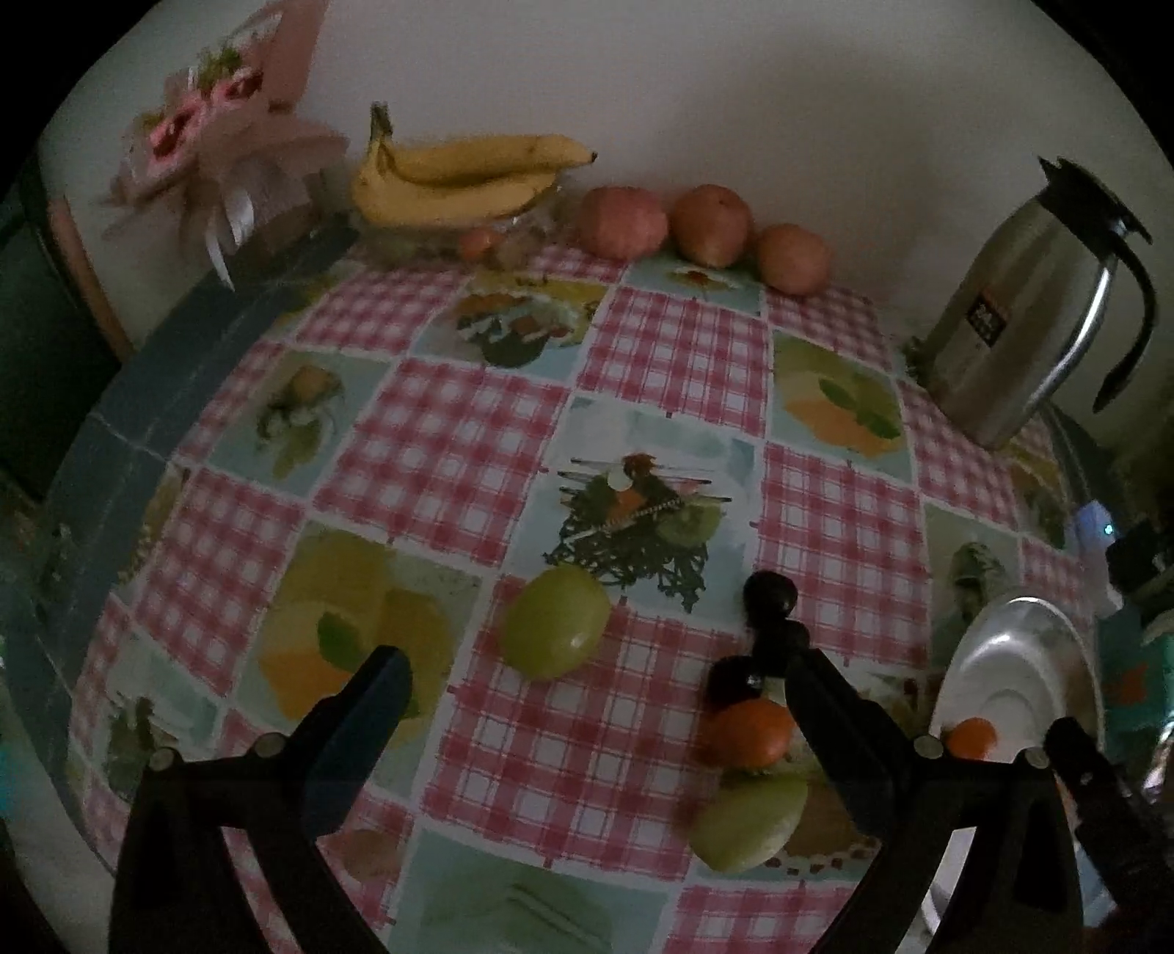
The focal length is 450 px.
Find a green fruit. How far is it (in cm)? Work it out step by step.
Position in the image: (552, 627)
Opposite edges: (518, 670), (593, 577)
Apparent span = √((593 - 518)² + (670 - 577)²) = 119 px
True span ≈ 4.9 cm
Distance from the camera = focal length · true span / apparent span = 450 · 4.9 / 119 = 18.5 cm
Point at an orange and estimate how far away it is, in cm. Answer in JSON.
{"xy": [752, 733], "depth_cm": 15.7}
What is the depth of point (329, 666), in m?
0.187
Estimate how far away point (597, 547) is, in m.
0.226
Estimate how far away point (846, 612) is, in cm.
21.5
